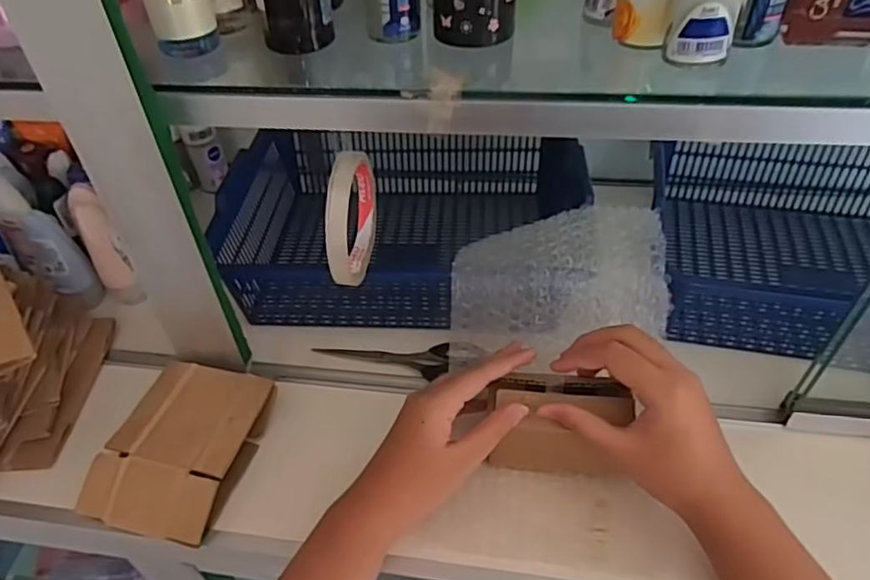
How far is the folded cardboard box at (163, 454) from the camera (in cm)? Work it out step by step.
Opposite edges: (211, 366), (128, 533)
Real size: about 14.5 cm
Size in the image = sqrt((211 - 128)^2 + (533 - 366)^2) = 186 px
Focal length: about 600 px
Distance = focal length * real size / size in the image = 600 * 14.5 / 186 = 46.8 cm
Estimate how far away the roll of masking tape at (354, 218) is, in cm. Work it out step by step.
Opposite edges: (355, 151), (347, 287)
Real size: about 9.3 cm
Size in the image = sqrt((355 - 347)^2 + (287 - 151)^2) = 136 px
Distance = focal length * real size / size in the image = 600 * 9.3 / 136 = 41.0 cm
